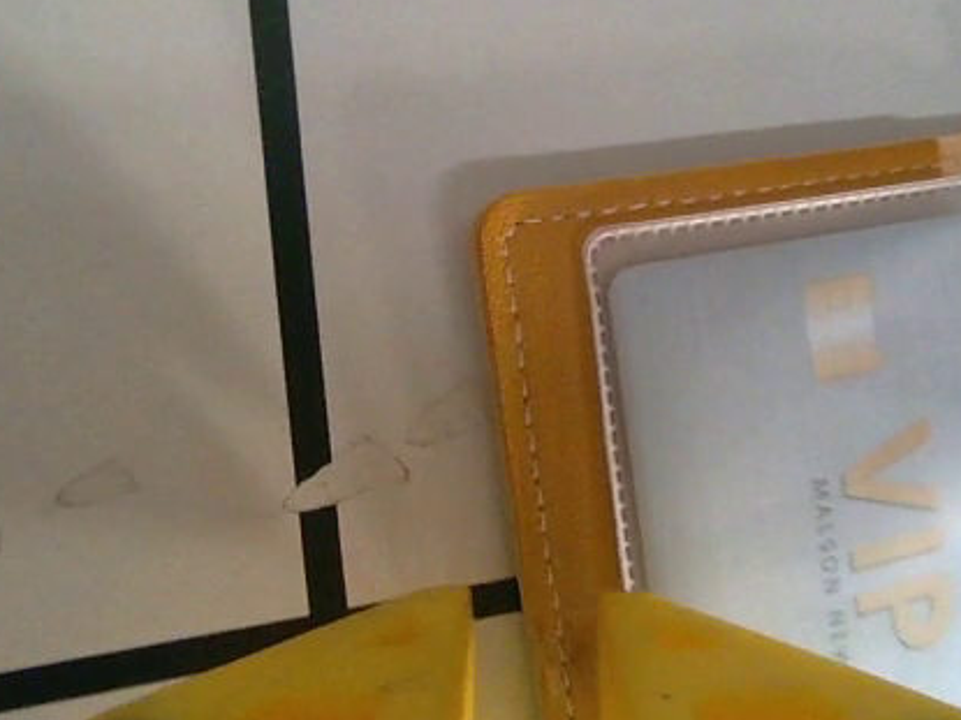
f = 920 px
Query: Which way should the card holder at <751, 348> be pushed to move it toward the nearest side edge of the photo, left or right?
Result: right
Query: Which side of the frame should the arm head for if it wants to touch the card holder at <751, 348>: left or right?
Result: right
